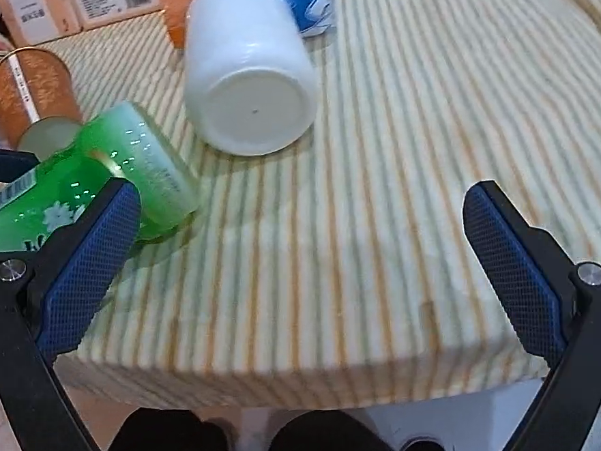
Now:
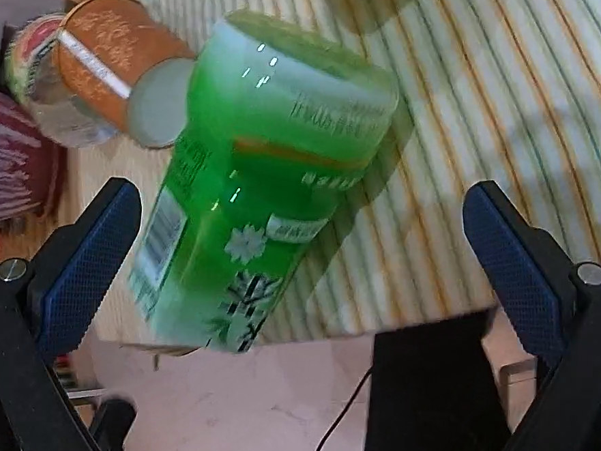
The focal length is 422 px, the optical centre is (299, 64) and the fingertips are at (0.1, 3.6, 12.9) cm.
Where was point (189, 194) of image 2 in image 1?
[46, 171]
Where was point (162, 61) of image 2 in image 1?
[67, 118]
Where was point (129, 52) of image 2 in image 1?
[51, 99]
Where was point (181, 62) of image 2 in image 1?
[77, 126]
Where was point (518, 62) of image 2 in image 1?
[288, 229]
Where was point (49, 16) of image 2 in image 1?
[1, 38]
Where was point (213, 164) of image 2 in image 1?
[72, 160]
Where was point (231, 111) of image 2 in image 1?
[105, 140]
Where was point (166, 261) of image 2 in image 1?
[2, 205]
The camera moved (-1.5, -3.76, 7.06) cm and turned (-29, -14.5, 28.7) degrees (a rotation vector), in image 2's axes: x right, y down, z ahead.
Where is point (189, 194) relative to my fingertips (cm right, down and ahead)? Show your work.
Match in image 1: (46, 171)
Lens distortion: too large to triangulate
Depth ≈ 12.4 cm
Right of the camera ≈ -3.4 cm
Down from the camera ≈ 4.1 cm
Offset = (right, down, depth) − fingertips = (-3.4, 4.1, 12.4) − (0.1, 3.6, 12.9) = (-3.5, 0.5, -0.5) cm
Would the fingertips close on that exact spot? maybe
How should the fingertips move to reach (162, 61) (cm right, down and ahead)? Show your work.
Match in image 1: (67, 118)
Lens distortion: too large to triangulate
Depth ≈ 19.2 cm
Right of the camera ≈ -6.5 cm
Down from the camera ≈ -0.1 cm
Offset = (right, down, depth) − fingertips = (-6.5, -0.1, 19.2) − (0.1, 3.6, 12.9) = (-6.6, -3.7, 6.3) cm
Would the fingertips close on that exact spot? no
